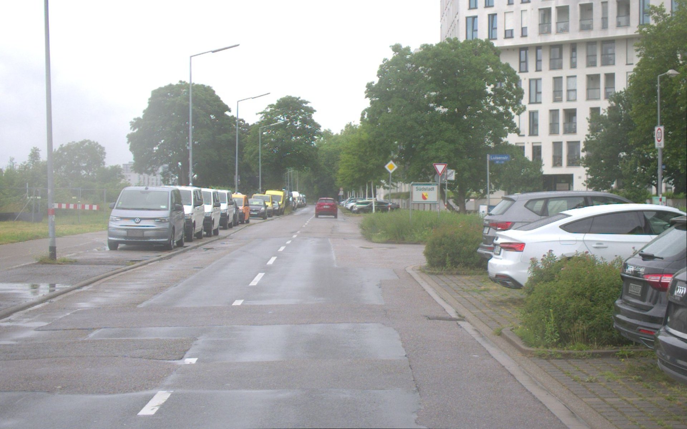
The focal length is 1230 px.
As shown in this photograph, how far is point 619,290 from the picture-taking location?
12.2 meters

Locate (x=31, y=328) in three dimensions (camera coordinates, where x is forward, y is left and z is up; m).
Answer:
(14.27, 3.61, -1.36)

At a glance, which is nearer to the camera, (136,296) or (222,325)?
(222,325)

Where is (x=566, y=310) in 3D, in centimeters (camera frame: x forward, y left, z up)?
(1233, -227, -100)

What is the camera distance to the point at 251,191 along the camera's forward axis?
2931 inches

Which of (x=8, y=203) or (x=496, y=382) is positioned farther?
(x=8, y=203)

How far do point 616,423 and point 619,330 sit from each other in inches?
149

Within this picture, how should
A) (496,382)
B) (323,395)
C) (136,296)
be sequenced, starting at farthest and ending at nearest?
1. (136,296)
2. (496,382)
3. (323,395)

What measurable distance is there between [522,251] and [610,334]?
5.16 metres

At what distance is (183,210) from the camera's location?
36.2 metres

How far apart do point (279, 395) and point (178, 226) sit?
1059 inches

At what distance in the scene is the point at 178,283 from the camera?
2103 centimetres

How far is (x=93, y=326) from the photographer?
1450 centimetres

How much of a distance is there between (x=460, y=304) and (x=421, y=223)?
24882mm

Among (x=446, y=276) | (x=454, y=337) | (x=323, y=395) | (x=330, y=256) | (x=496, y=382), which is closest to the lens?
(x=323, y=395)

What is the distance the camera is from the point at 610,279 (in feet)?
40.2

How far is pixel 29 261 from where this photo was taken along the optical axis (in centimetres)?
2664

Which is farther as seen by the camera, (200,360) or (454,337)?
(454,337)

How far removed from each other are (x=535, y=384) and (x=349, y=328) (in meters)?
3.63

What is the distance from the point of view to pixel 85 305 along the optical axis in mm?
17140

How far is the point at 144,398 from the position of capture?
9254 millimetres

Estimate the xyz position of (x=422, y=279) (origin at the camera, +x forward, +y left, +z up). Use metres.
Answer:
(22.19, -1.47, -1.25)

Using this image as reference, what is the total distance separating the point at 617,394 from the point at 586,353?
218 cm
